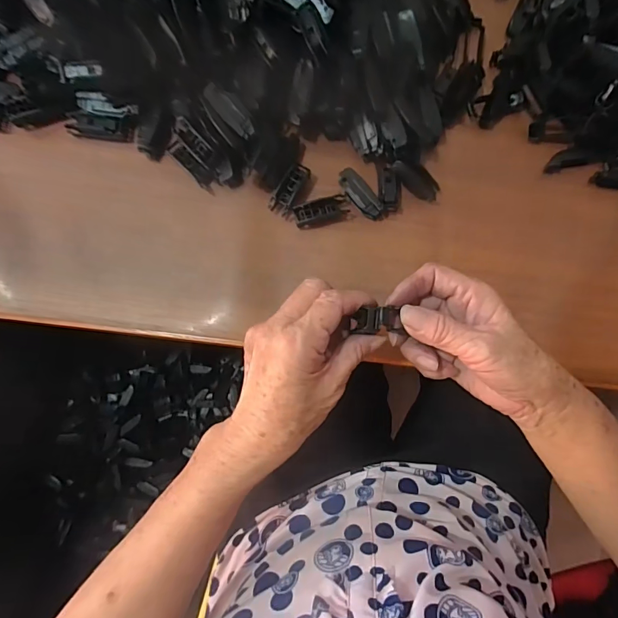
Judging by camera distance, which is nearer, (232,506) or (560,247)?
(232,506)

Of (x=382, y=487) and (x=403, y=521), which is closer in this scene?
(x=403, y=521)

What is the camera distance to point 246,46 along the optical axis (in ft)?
1.222

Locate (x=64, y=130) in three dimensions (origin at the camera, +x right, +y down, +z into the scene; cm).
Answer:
(-20.7, -15.3, 41.3)

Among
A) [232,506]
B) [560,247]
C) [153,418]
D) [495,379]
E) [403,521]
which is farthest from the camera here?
[153,418]

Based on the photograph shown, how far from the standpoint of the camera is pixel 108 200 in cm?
41.0

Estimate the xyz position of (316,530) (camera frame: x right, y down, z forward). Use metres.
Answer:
(0.008, 0.183, 0.350)

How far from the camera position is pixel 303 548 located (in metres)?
0.338

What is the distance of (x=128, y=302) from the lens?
0.396 meters

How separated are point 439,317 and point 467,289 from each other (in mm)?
30

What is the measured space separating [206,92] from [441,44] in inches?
8.57

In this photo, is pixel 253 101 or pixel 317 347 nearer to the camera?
pixel 317 347

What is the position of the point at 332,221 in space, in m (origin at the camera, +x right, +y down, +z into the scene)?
(0.024, -0.078, 0.392)

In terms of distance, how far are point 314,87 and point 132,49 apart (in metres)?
0.147

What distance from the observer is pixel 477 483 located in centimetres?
43.0

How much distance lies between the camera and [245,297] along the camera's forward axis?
391mm

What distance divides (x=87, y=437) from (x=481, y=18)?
3.215 feet

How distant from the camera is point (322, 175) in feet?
1.329

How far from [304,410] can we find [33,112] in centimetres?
35.4

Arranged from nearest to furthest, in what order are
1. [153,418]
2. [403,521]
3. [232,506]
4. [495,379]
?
[495,379]
[232,506]
[403,521]
[153,418]

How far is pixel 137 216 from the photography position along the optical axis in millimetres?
410

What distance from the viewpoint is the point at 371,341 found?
0.295 meters

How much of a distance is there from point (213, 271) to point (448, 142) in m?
0.249
